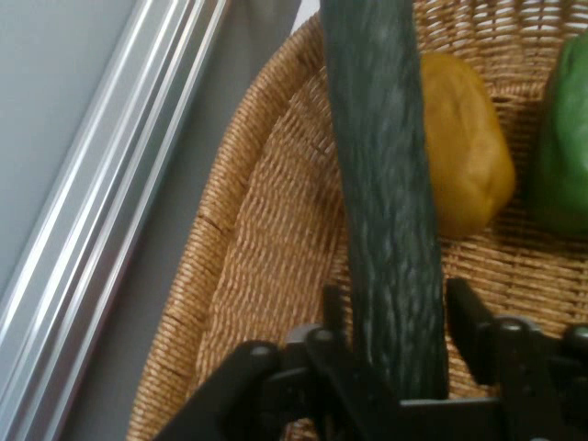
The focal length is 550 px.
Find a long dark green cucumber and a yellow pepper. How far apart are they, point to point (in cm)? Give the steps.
Long dark green cucumber: pixel (381, 165), depth ~ 16.4 cm
Yellow pepper: pixel (464, 156), depth ~ 23.5 cm
Offset across the image ~ 4.7 cm
Depth offset = 23.5 - 16.4 = 7.1 cm
Total distance = sqrt(offset across the image**2 + depth offset**2) = sqrt(4.7**2 + 7.1**2) = 8.5 cm
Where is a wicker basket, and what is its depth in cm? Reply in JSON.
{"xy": [240, 277], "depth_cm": 28.1}
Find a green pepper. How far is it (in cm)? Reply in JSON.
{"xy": [565, 156], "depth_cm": 22.0}
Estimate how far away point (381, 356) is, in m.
0.162
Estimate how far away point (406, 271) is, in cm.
16.2
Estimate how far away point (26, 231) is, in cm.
36.0
